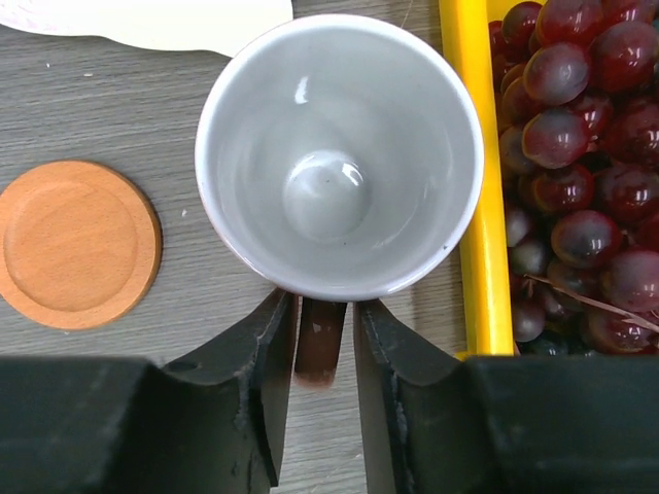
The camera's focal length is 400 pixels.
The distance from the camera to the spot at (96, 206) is 21.1 centimeters.
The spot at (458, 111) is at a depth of 11.1 centimeters.
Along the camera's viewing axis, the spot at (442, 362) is 7.7 centimeters out.
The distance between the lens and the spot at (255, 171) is 13.2 centimeters.
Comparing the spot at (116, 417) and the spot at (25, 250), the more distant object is the spot at (25, 250).
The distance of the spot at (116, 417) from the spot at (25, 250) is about 22.8 centimeters.
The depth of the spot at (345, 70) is 11.9 centimeters.
